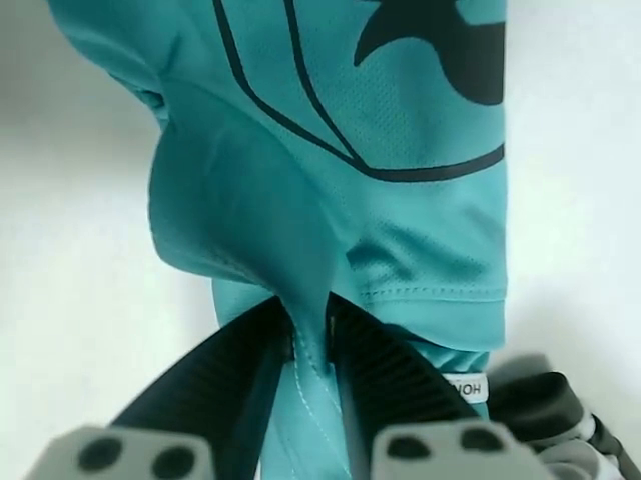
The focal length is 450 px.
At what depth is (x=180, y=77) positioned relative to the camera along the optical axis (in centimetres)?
13.2

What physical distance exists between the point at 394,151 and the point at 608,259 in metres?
0.097

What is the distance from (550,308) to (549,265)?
0.019 metres

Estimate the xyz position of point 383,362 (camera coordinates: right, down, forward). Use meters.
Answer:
(0.012, 0.028, 0.103)

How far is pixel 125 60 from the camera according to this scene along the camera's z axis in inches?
5.10

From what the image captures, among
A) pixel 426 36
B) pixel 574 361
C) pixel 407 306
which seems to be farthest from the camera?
pixel 574 361

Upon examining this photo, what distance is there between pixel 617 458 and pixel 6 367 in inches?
10.12

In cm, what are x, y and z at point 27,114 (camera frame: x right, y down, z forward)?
(-9.7, -4.1, 14.5)

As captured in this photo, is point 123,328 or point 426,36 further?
point 123,328

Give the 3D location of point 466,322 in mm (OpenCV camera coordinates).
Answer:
(46, 28, 152)

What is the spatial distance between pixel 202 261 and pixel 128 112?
0.053 metres

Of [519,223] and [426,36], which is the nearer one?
[426,36]

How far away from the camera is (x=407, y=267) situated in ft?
0.483

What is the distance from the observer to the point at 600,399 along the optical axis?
0.195 metres

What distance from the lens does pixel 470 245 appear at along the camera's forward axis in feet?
0.469

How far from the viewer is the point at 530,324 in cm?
18.0

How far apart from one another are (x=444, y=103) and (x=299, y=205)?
0.168 ft

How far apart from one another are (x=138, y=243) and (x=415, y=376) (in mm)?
113

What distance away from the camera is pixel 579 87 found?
0.474ft

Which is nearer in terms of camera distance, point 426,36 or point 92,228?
point 426,36

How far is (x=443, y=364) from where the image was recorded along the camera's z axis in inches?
6.10

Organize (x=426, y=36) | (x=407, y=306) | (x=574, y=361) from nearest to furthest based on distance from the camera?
(x=426, y=36) < (x=407, y=306) < (x=574, y=361)

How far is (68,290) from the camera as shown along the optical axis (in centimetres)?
17.0
